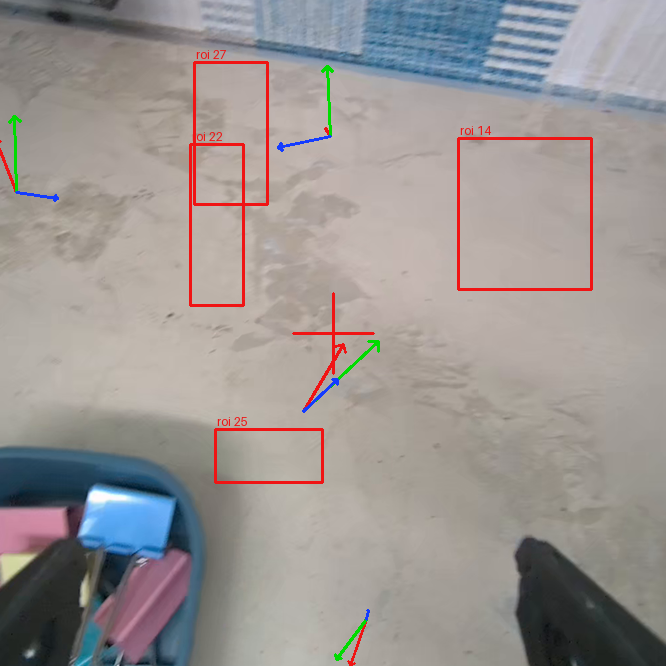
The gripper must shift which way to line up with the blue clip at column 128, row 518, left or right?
left

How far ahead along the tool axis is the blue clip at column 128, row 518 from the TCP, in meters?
approx. 0.129 metres

